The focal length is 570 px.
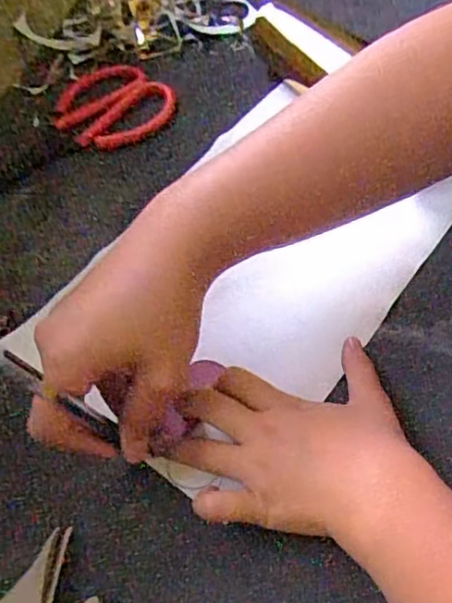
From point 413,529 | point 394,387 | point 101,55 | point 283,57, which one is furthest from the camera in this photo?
point 101,55

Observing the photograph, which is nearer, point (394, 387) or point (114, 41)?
point (394, 387)

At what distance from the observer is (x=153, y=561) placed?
0.961 feet

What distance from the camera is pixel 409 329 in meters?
0.354

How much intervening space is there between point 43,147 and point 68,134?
26 millimetres

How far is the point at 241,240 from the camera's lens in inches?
12.01

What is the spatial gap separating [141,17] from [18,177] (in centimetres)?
19.7

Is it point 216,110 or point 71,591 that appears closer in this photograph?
point 71,591

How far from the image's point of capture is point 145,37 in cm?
59.0

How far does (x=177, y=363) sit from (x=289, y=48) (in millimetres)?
339

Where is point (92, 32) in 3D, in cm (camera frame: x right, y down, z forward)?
(-11.0, -23.3, 59.5)

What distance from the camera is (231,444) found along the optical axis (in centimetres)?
29.9

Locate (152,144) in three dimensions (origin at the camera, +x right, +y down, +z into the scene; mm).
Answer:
(-55, -125, 528)

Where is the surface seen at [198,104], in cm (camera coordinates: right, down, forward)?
(-1.7, -16.3, 54.1)

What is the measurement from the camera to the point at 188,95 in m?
0.550

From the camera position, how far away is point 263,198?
1.002ft

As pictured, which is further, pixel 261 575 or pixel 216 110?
pixel 216 110

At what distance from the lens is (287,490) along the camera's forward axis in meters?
0.268

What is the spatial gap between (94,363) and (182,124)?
307 millimetres

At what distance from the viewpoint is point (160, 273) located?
11.47 inches

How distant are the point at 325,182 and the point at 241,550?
0.201 meters

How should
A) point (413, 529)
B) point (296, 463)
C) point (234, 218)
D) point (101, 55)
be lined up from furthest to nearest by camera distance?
1. point (101, 55)
2. point (234, 218)
3. point (296, 463)
4. point (413, 529)

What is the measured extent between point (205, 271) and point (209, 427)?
0.083m
